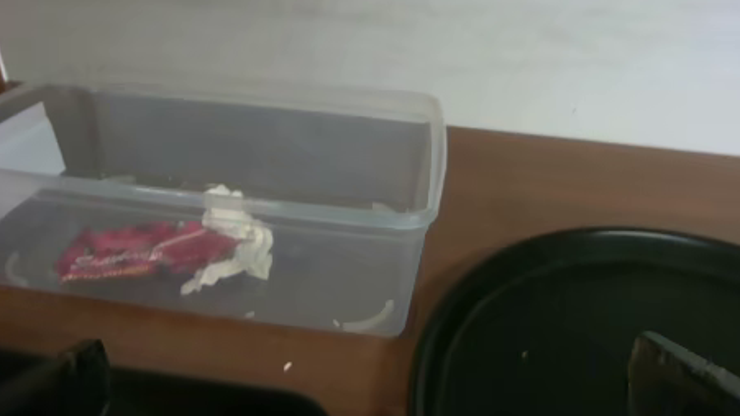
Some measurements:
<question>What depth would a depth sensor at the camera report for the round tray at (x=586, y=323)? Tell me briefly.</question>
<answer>I'd estimate 35.7 cm.</answer>
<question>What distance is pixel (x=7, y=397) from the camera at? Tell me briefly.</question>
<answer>Somewhere near 7.2 cm.</answer>
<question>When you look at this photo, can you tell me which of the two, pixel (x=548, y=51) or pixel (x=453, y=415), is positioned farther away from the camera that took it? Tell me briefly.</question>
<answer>My answer is pixel (x=548, y=51).</answer>
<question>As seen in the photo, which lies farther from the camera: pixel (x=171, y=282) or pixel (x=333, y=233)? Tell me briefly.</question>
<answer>Pixel (x=171, y=282) is the farther one.</answer>
